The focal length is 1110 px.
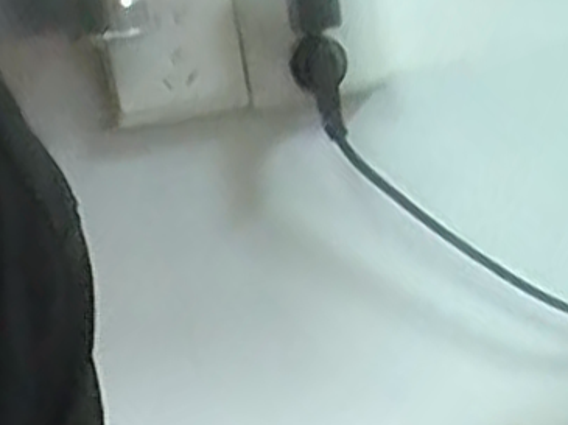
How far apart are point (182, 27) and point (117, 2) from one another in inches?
9.24

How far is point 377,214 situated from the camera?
75.2cm

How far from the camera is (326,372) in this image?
2.709 feet

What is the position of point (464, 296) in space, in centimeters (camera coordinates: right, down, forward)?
(13.0, 6.0, 78.9)

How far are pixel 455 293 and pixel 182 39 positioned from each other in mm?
258

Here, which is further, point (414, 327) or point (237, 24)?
point (414, 327)

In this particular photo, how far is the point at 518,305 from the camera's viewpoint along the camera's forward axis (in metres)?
0.781

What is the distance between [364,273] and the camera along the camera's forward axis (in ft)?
2.571

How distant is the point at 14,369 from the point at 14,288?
0.57 inches

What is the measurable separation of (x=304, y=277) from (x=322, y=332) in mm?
48

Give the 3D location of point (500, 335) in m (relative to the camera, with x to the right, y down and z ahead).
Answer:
(0.157, 0.089, 0.797)

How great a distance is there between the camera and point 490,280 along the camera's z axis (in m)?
0.772

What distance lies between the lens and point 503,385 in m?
0.817

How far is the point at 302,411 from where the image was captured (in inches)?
32.94

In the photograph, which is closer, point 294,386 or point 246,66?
point 246,66

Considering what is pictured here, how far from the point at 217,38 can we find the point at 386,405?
0.993ft

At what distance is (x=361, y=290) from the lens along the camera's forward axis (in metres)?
0.791

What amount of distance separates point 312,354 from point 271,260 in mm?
82

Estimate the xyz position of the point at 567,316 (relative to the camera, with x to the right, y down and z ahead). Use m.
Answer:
(0.202, 0.074, 0.778)

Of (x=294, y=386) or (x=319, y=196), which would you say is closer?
(x=319, y=196)

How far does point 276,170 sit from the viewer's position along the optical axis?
2.470ft
